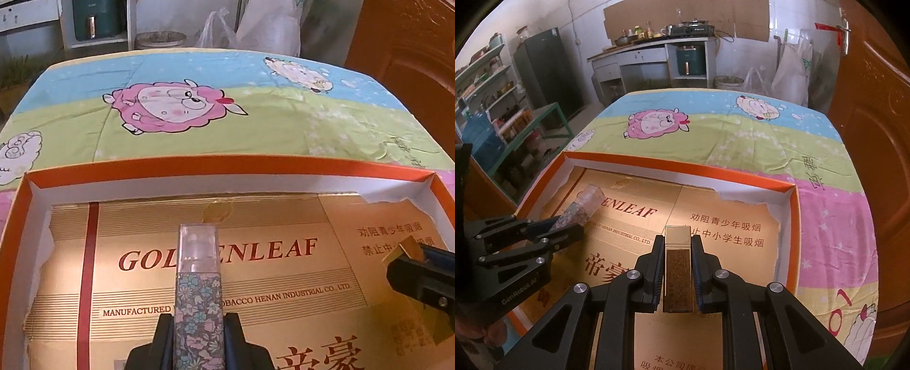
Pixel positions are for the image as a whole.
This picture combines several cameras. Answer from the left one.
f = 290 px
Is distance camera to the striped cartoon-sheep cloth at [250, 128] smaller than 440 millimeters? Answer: Yep.
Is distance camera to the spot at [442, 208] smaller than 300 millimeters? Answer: Yep.
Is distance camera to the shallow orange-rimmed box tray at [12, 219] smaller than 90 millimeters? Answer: Nope.
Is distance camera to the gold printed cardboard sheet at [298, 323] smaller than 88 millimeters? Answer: Nope.
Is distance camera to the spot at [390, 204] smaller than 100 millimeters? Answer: Nope.
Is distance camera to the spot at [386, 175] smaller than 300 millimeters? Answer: Yep.
